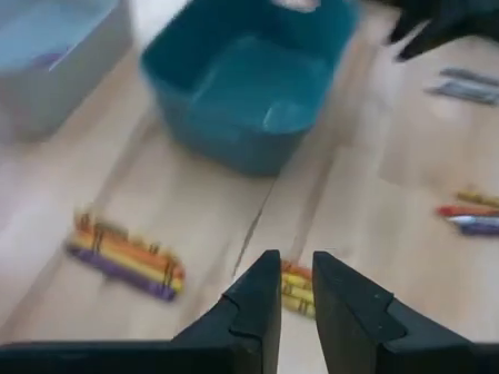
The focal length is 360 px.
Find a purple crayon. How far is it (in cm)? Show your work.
Position in the image: (112, 268)
Endpoints: (65, 246), (173, 297)
Apparent span = √((173 - 65)² + (297 - 246)²) = 119 px
Real span ≈ 9.1 cm
Distance = focal length × real span / apparent span = 360 × 9.1 / 119 = 27.5 cm
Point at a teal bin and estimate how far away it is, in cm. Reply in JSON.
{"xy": [241, 59], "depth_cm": 39.5}
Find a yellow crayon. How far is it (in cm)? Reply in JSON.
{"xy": [470, 196], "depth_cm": 34.5}
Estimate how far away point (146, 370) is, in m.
0.035
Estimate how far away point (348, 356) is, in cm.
7.5
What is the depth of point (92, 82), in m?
0.350
